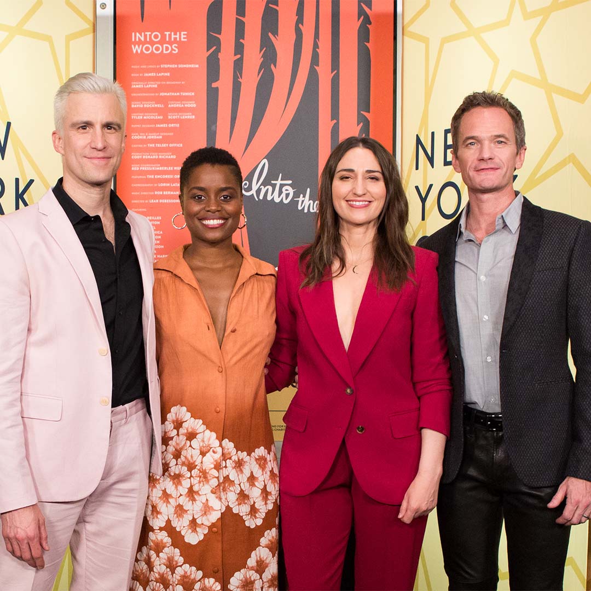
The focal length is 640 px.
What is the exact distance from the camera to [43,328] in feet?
6.38

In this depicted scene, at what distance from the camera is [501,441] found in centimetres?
214

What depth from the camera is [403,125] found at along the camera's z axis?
334 cm

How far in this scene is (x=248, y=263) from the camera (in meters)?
2.41

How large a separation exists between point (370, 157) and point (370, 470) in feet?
3.54

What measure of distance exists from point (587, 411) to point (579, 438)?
0.09 m

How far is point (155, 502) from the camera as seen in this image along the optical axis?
223cm

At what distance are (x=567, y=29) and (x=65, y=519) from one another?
9.90ft

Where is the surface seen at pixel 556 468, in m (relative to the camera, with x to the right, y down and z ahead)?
(0.86, 0.57, 2.10)

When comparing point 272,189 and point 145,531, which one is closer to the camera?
point 145,531

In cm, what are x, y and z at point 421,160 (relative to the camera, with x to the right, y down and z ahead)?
(65, -70, 332)

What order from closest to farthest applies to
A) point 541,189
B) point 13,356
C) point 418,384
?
point 13,356
point 418,384
point 541,189

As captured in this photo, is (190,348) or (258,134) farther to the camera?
(258,134)

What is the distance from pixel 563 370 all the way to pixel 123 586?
166 cm

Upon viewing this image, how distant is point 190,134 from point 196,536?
204 centimetres

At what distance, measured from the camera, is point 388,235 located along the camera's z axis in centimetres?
229

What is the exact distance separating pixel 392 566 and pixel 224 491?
617 mm

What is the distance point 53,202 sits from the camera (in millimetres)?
2072

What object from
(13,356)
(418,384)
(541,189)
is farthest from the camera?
(541,189)

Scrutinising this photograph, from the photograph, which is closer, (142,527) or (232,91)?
(142,527)

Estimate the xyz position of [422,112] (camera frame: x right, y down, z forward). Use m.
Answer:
(0.66, -0.95, 3.31)

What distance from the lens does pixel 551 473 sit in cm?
209

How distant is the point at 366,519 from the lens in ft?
6.98
